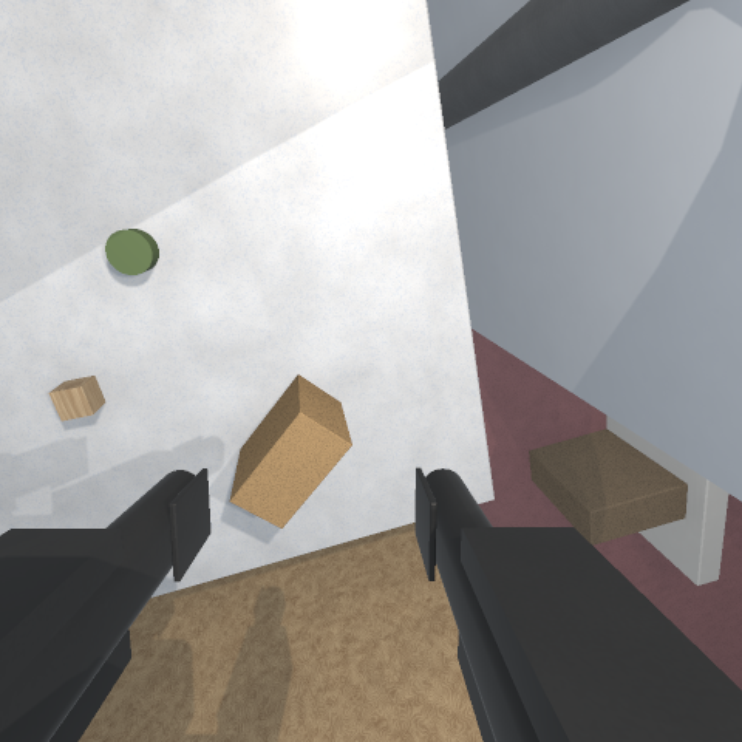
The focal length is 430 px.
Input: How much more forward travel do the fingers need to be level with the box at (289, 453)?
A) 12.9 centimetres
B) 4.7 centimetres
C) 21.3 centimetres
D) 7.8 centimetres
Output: C
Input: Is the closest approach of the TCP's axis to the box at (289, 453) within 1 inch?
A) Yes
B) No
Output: B
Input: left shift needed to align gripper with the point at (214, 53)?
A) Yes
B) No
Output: A
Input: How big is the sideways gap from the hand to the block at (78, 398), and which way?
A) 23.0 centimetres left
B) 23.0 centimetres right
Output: A
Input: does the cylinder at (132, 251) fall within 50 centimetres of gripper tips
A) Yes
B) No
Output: A
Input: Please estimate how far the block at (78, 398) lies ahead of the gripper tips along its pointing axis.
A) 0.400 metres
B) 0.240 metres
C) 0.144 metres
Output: B
